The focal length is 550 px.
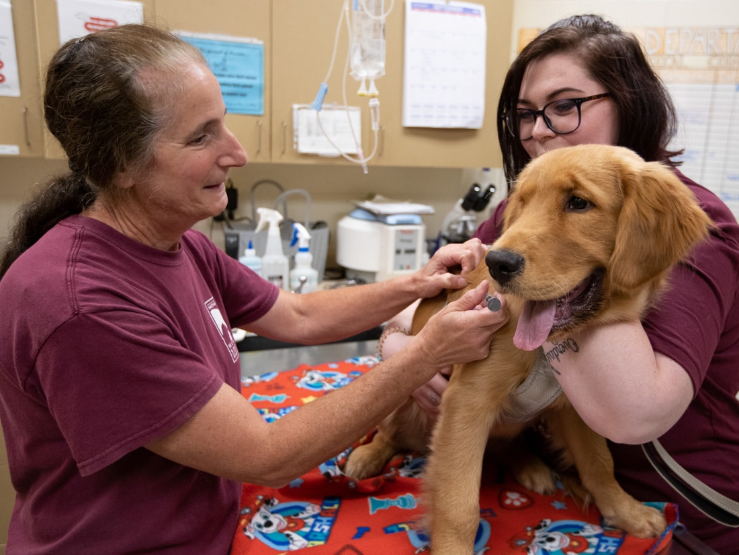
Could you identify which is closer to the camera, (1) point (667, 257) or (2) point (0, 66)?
(1) point (667, 257)

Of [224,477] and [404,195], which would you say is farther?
[404,195]

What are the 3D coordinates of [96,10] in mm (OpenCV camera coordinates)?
(-1097, -1073, 2196)

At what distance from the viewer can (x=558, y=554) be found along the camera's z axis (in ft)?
3.44

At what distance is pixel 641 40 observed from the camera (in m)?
2.78

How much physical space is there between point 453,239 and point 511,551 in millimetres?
2074

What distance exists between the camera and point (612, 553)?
1059 mm

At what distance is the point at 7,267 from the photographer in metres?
1.15

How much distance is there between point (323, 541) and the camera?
106cm

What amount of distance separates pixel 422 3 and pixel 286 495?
7.64 ft

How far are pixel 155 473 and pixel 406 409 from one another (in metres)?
0.65

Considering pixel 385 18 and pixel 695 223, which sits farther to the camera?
pixel 385 18

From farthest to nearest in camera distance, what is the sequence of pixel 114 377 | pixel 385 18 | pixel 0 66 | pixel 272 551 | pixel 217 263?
pixel 385 18, pixel 0 66, pixel 217 263, pixel 272 551, pixel 114 377

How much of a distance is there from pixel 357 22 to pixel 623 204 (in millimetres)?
1955

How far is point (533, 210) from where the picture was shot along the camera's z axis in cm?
100

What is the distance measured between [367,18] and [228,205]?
1193 millimetres

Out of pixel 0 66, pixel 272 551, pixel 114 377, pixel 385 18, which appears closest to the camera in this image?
pixel 114 377

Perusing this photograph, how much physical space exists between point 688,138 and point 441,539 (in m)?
2.65

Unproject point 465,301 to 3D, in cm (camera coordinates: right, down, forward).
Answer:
(19, 5, 108)

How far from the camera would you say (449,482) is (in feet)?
3.51

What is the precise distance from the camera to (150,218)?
109 cm

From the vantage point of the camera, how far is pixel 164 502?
1024mm

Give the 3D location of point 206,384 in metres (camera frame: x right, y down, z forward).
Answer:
(-0.28, 0.18, 0.95)
